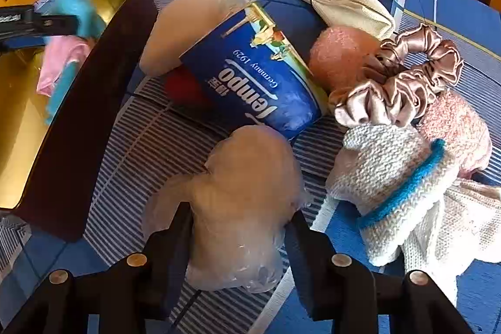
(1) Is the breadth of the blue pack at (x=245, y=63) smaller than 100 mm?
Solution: yes
